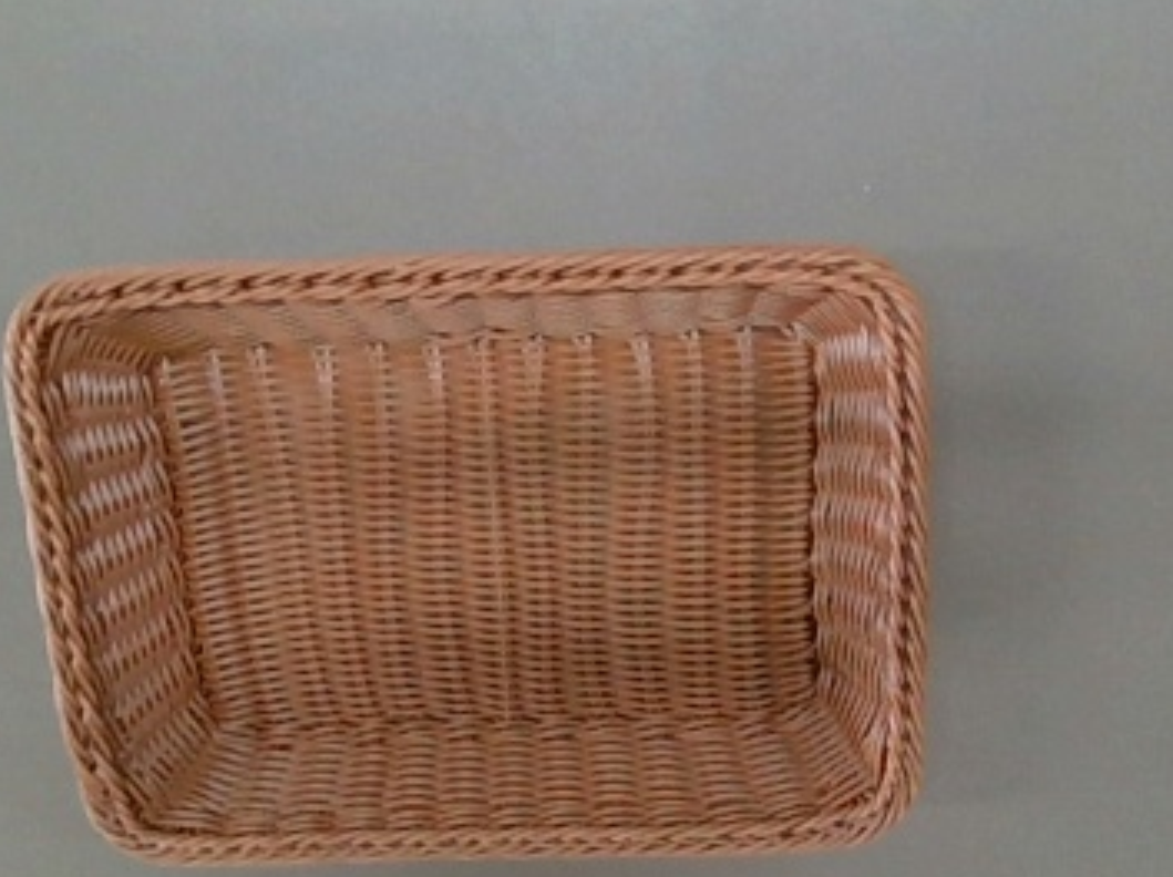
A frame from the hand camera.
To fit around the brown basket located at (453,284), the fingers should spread 23.7 centimetres.
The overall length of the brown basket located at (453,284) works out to 33.7 centimetres.
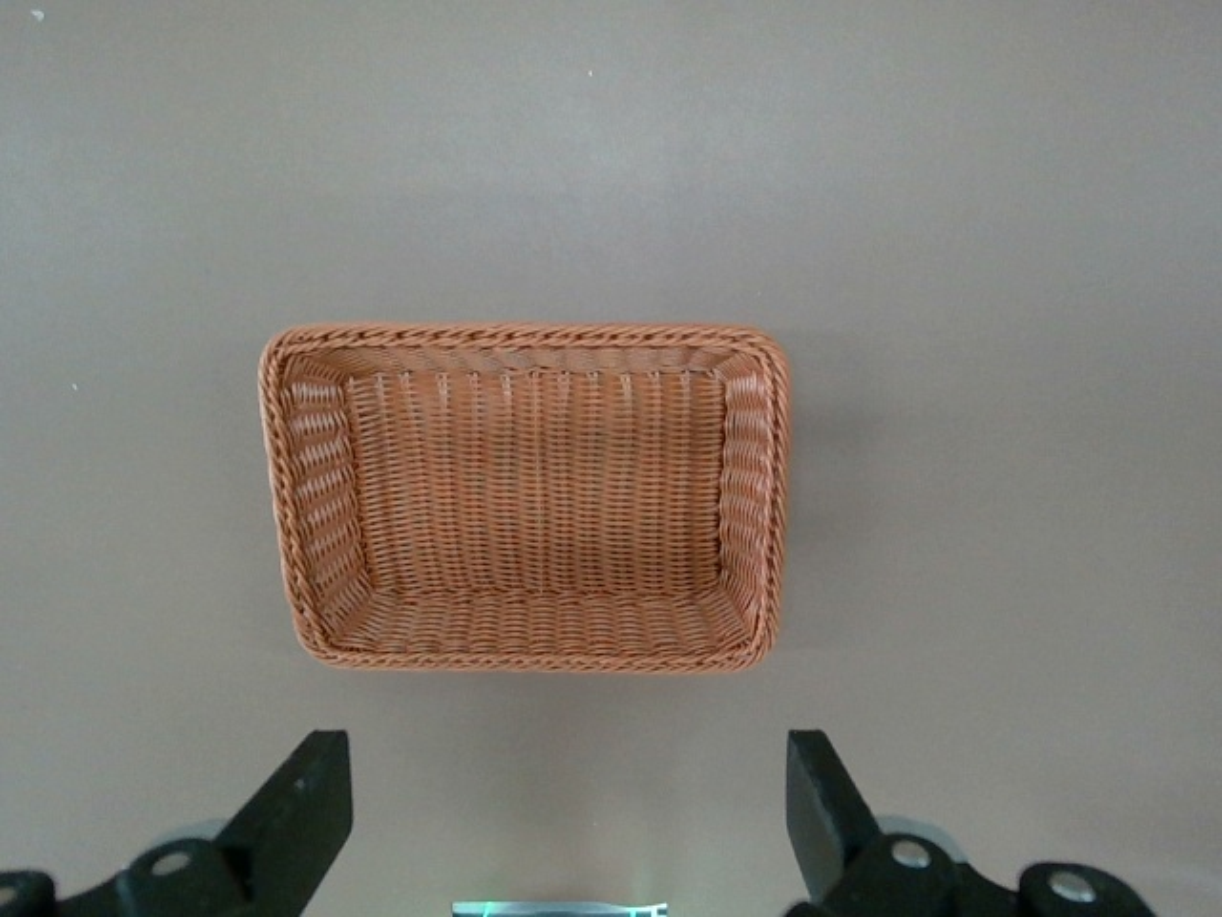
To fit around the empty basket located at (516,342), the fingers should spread 23.7 centimetres.
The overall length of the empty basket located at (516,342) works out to 33.8 centimetres.
